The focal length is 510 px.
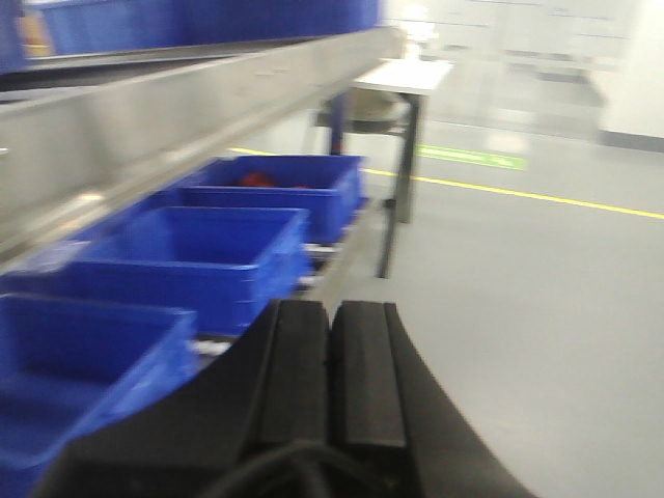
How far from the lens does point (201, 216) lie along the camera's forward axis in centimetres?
108.9

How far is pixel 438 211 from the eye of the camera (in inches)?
103.71

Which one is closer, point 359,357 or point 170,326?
point 359,357

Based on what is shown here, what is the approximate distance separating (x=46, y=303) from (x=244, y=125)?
536 mm

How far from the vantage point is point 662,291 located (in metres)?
2.015

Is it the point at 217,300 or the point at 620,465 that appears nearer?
the point at 217,300

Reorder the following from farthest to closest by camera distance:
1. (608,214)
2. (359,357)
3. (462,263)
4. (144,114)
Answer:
(608,214) > (462,263) > (144,114) > (359,357)

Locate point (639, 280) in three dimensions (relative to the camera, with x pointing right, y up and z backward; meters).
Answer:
(1.287, -0.218, -2.077)

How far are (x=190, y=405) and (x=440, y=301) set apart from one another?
1.859 metres

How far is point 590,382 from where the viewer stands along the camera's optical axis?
1509 millimetres

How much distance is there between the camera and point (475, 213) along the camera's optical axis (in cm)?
263.0

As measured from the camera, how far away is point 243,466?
66mm

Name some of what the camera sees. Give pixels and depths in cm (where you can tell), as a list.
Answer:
- shelf (177, 115): 53.4 cm
- white-topped counter (405, 76)

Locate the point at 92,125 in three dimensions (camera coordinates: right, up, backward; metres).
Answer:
(-0.186, 0.083, -0.425)

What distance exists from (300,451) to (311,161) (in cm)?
145.3

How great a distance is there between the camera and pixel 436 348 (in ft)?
5.308

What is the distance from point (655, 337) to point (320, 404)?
2023 mm

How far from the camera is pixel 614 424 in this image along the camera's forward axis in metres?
1.366
